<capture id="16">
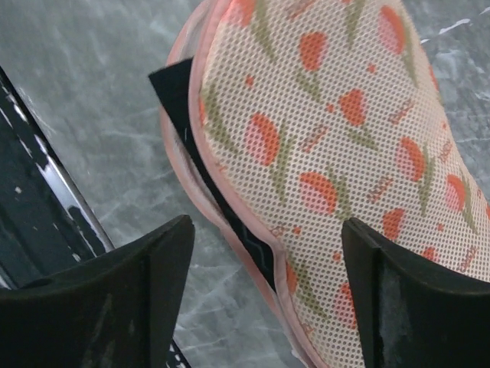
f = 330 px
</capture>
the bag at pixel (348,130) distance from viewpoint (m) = 0.204
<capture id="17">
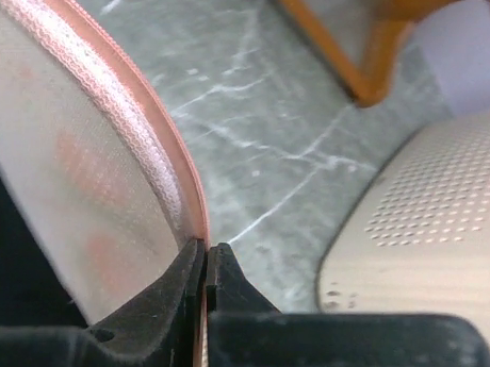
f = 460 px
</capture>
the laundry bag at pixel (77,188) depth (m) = 0.173
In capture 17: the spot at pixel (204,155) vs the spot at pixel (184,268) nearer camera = spot at pixel (184,268)
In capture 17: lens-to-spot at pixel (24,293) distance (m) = 0.221
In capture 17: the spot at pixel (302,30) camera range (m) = 0.410
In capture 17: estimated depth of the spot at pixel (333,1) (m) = 0.482
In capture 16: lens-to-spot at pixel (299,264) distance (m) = 0.202
